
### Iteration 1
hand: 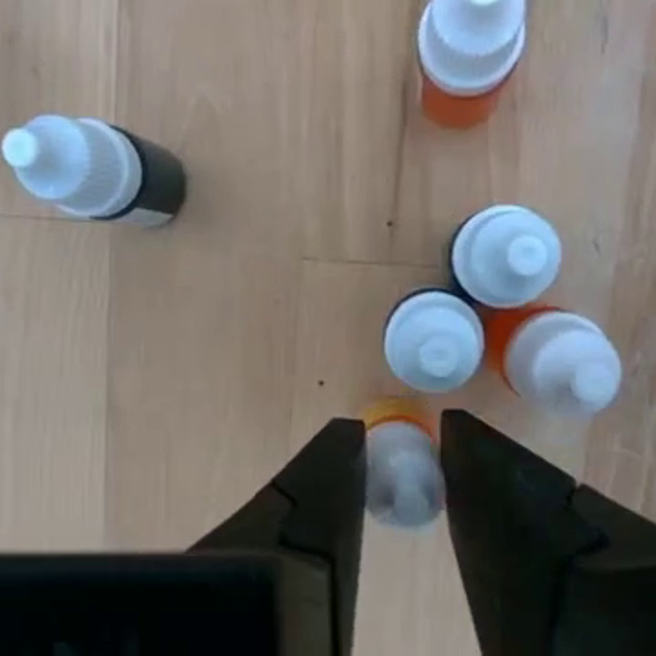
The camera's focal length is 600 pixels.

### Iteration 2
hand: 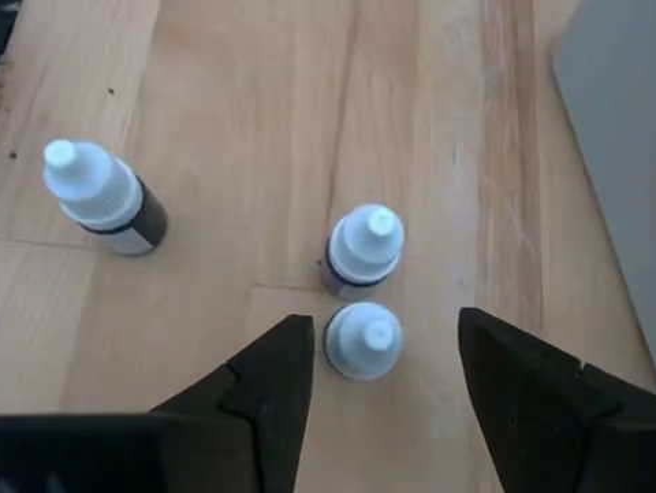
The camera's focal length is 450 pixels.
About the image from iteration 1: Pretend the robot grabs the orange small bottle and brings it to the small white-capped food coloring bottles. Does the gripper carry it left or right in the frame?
right

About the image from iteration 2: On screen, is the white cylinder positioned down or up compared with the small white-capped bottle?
down

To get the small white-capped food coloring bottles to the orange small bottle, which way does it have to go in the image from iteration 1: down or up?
down

